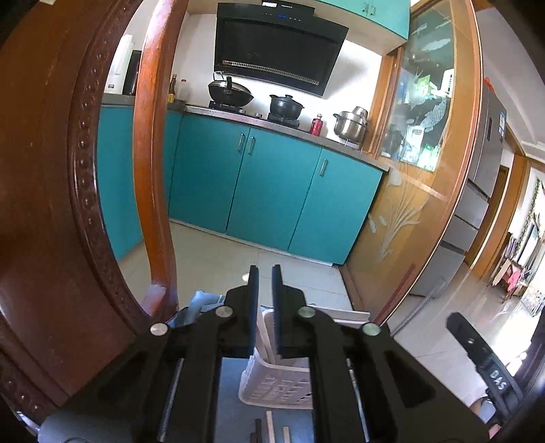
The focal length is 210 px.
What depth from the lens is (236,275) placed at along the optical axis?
111.0 cm

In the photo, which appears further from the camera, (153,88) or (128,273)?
(128,273)

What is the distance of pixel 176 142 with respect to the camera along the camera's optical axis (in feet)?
3.73

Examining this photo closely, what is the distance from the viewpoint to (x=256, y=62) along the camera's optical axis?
1249 millimetres

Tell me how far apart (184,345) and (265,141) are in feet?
3.84

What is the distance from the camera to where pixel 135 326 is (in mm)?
185

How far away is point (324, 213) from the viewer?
1.27 metres

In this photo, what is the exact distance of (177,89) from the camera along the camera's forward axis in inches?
55.48

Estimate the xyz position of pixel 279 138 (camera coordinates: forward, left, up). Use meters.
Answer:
(1.112, -0.088, 0.458)

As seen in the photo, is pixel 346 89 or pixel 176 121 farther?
pixel 346 89

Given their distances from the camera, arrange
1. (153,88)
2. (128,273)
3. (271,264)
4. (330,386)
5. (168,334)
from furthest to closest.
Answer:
(271,264)
(128,273)
(153,88)
(168,334)
(330,386)

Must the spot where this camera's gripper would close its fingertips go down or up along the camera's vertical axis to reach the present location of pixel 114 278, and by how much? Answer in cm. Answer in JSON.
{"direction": "down", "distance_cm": 2.1}

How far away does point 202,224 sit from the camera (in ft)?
4.48

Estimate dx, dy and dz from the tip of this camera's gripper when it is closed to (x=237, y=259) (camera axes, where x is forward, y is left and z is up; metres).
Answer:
(1.104, 0.155, -0.205)

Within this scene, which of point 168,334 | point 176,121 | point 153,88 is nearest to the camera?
point 168,334

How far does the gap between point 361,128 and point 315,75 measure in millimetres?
535

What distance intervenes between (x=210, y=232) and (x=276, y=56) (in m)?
1.37

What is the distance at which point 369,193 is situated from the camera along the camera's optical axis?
1.19 metres

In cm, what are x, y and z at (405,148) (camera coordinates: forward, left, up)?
(98.3, -84.4, 42.7)

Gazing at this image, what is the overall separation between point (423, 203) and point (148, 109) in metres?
1.04

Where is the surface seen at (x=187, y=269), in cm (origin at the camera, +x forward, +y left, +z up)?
(103.3, 40.2, -26.1)

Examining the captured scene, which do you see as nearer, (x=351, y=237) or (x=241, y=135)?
(x=241, y=135)

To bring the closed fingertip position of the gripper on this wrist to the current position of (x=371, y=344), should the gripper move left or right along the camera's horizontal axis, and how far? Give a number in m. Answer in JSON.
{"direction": "right", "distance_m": 0.039}

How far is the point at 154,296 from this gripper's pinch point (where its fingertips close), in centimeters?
20.8

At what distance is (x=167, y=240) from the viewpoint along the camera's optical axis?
0.27 meters

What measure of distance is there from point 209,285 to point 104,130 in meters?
0.84

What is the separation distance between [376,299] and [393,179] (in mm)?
698
